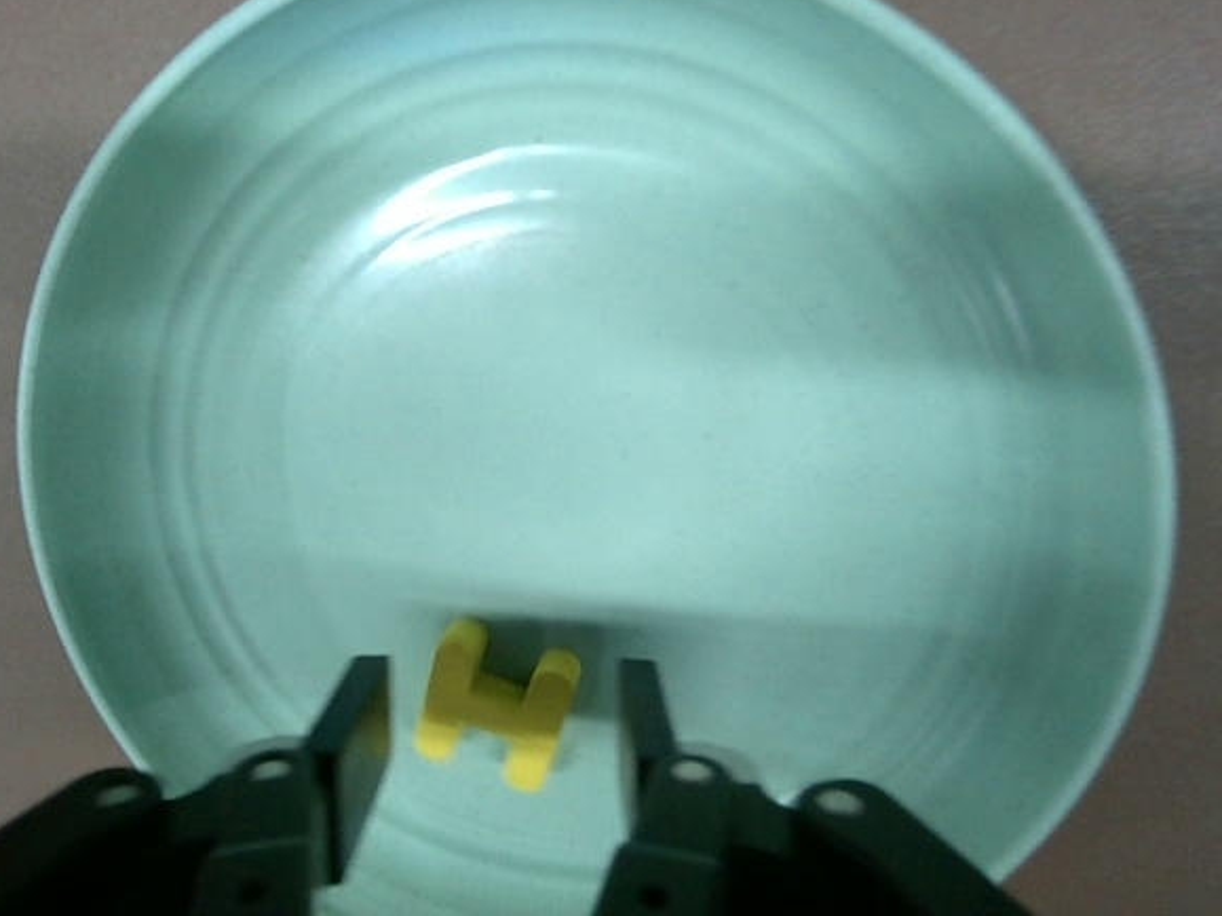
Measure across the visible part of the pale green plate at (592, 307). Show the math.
Real size ≈ 19.1 cm
Edges: (22, 457), (1152, 360)
Apparent size = √((1152 − 22)² + (457 − 360)²) = 1134 px
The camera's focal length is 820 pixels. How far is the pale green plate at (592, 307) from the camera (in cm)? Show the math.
Distance = focal length × real size ÷ apparent size = 820 × 19.1 ÷ 1134 = 13.8 cm
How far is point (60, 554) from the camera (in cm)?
16.2
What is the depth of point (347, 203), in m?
0.154
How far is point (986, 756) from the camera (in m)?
0.146
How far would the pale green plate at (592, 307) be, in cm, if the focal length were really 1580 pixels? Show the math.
Distance = focal length × real size ÷ apparent size = 1580 × 19.1 ÷ 1134 = 26.6 cm
